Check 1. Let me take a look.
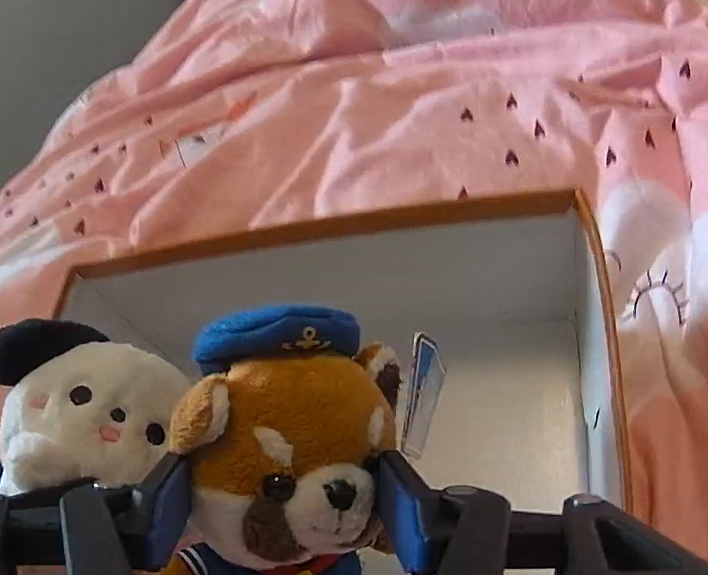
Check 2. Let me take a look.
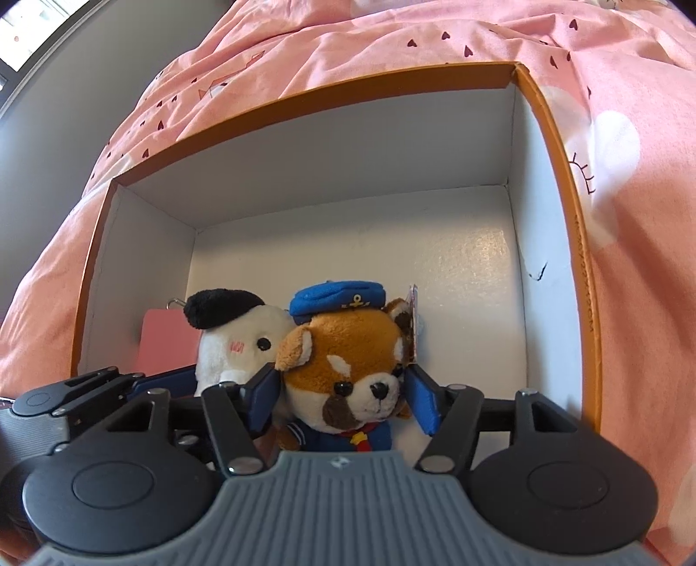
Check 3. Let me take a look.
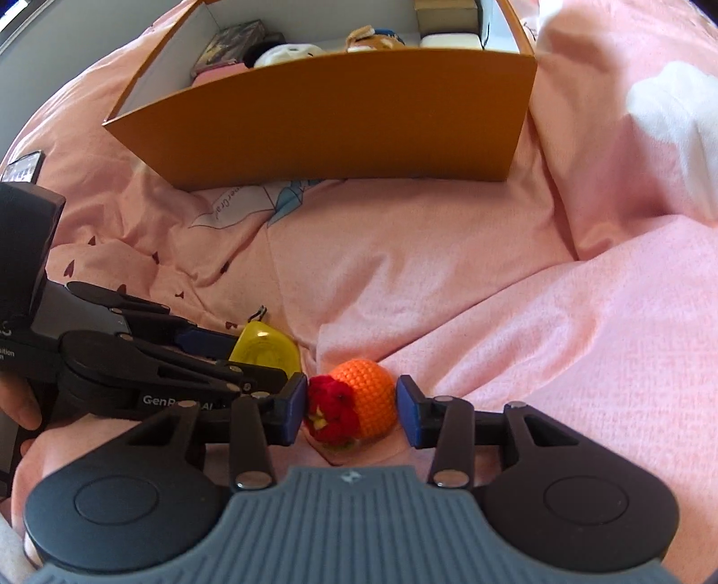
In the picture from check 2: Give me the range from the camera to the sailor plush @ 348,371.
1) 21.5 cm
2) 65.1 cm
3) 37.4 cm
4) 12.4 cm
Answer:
4)
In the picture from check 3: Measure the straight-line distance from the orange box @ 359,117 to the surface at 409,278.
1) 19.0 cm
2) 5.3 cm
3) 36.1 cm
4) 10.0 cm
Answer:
4)
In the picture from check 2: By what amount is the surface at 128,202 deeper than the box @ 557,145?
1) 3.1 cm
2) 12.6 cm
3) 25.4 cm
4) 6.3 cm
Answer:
2)
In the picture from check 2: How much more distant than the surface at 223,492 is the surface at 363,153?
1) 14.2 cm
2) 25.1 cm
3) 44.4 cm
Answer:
1)
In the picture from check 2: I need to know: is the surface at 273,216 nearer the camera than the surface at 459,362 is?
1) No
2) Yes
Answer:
1)
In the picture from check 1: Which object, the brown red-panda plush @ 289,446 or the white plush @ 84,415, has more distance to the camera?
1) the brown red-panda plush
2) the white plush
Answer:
2)
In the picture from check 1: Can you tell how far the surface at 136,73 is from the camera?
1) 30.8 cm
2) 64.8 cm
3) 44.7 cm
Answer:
2)
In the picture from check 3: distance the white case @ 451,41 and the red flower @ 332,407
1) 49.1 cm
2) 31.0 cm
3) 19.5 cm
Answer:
2)
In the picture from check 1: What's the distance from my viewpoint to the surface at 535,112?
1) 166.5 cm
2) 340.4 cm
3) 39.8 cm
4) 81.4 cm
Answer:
3)
